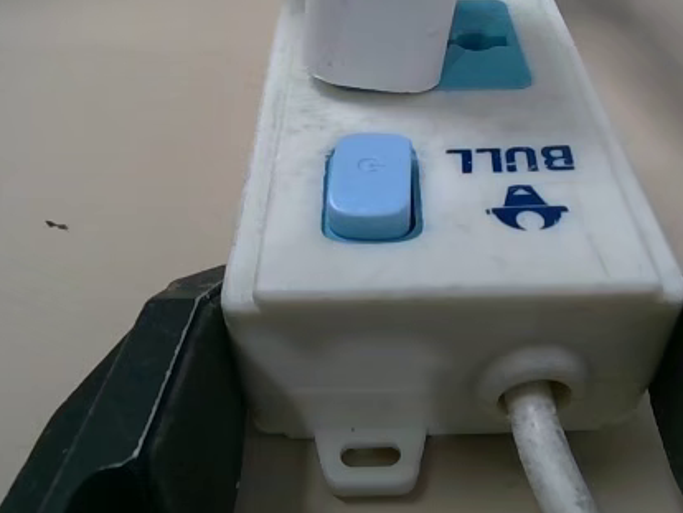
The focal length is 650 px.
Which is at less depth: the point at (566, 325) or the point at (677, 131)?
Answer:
the point at (566, 325)
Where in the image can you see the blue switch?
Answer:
(368, 185)
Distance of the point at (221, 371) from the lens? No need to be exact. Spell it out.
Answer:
eight centimetres
